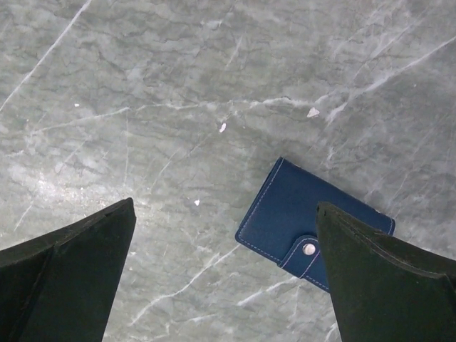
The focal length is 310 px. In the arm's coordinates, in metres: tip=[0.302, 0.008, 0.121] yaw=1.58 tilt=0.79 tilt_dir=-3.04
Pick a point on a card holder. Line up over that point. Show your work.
Card holder: at (276, 231)
Where the gripper would land: (241, 180)
Error right in the picture: about 0.029 m
Error up in the picture: about -0.036 m
Picture right, in the arm's axes = (cos(yaw), sin(yaw)) = (cos(1.58), sin(1.58)) = (-0.009, 1.000)
Picture up, in the arm's axes = (-sin(yaw), cos(yaw)) = (-1.000, -0.009)
Move = error right * picture right + error up * picture up = 0.029 * (-0.009, 1.000) + (-0.036) * (-1.000, -0.009) = (0.036, 0.029) m
Goal = tip + move = (0.302, 0.008) + (0.036, 0.029) = (0.338, 0.037) m
Distance to move = sqrt(0.036^2 + 0.029^2) = 0.046 m
Lined up before moving (within 0.02 m)? 0.046 >= 0.02, so no
